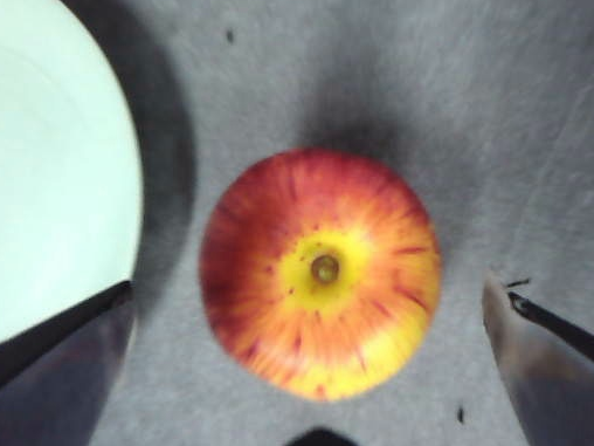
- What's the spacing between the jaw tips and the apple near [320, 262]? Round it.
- It's 0.01 m.
